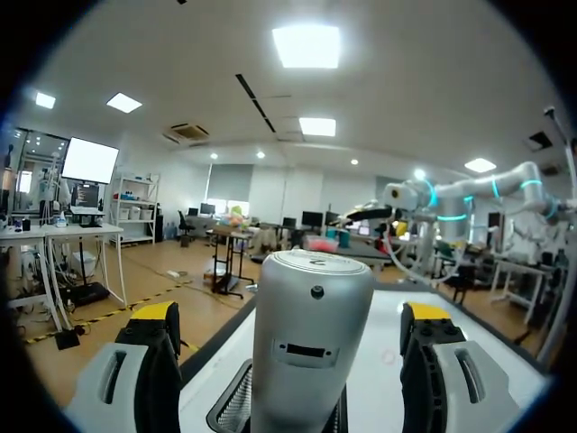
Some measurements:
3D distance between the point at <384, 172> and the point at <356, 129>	7.0 feet
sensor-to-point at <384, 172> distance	14.9 feet
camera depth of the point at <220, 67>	5.1 feet
